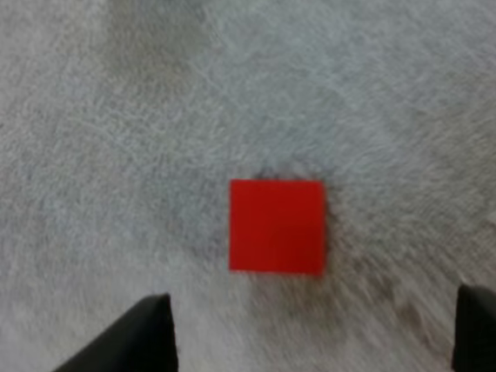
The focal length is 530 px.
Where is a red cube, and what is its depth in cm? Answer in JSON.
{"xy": [277, 225], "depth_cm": 22.6}
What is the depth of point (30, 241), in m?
0.279
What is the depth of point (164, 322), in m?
0.108
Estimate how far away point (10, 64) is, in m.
0.287
